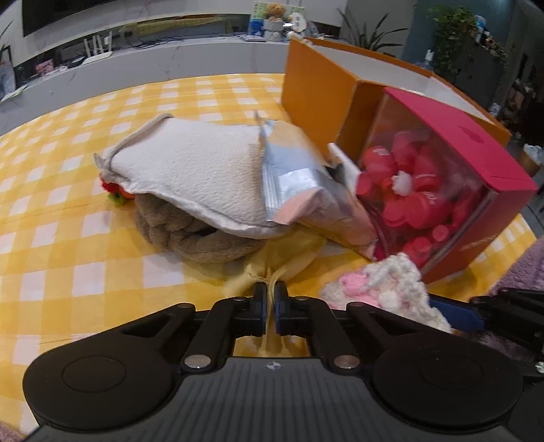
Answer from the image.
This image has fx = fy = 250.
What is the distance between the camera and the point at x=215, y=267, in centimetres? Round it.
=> around 17 cm
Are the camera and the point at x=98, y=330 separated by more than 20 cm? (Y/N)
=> N
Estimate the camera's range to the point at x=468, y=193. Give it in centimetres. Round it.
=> around 11 cm
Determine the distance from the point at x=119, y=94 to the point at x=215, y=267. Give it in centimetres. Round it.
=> around 40 cm
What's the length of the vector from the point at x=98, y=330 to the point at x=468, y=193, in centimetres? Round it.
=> around 24 cm
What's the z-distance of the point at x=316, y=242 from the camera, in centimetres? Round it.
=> around 19 cm
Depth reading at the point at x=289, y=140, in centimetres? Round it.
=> around 15 cm
